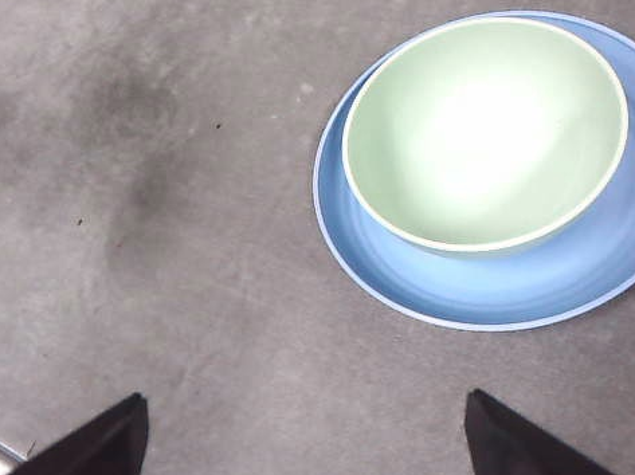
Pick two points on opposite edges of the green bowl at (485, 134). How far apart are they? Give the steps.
Physical span ~ 13.4 cm
Opposite edges: (343, 135), (626, 135)
Apparent span = 626 - 343 = 283 px
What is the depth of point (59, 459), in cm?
9.4
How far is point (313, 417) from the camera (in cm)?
33.2
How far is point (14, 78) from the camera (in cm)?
53.1
